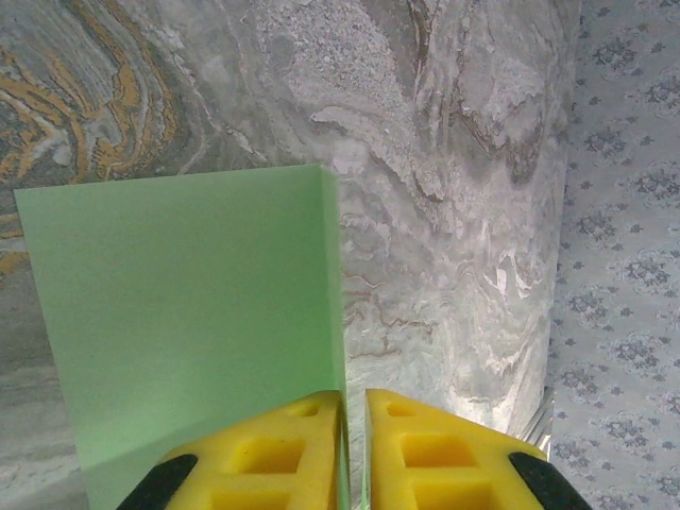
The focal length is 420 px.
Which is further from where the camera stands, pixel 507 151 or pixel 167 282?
pixel 507 151

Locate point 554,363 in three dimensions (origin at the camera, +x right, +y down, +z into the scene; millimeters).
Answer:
(317, 165, 629)

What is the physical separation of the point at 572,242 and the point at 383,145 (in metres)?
0.50

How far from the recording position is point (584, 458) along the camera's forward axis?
0.61 metres

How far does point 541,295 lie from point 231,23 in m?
0.46

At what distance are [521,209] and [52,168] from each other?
1.212 ft

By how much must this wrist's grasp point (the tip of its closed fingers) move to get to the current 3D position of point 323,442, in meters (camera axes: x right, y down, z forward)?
(-0.005, -0.005, -0.026)

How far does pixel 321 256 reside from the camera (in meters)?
0.16

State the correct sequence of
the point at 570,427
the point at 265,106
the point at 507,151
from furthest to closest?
the point at 570,427 → the point at 507,151 → the point at 265,106

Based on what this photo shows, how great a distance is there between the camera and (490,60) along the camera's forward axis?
0.29 metres

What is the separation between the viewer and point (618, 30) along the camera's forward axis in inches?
20.74

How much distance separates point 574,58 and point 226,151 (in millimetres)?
515

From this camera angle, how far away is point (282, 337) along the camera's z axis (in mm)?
149

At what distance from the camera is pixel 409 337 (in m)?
0.24

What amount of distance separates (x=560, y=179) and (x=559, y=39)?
0.15m

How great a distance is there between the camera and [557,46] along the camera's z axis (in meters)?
0.43

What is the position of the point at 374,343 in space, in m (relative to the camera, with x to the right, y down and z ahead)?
(0.015, 0.044, 0.207)

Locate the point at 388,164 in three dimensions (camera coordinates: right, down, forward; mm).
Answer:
(21, -44, 199)

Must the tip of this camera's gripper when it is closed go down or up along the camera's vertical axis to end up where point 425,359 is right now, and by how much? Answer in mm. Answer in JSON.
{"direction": "down", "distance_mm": 29}

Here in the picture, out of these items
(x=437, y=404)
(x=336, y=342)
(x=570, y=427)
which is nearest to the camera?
(x=336, y=342)

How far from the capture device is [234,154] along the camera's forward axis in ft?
0.43

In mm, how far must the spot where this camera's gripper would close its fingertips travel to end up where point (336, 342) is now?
87

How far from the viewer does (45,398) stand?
0.314 feet

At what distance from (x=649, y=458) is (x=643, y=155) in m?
0.40

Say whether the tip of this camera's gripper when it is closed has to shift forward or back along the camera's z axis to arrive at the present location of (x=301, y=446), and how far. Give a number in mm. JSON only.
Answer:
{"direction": "back", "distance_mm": 23}

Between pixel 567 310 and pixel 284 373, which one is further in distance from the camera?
pixel 567 310

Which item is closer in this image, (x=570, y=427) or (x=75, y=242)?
(x=75, y=242)
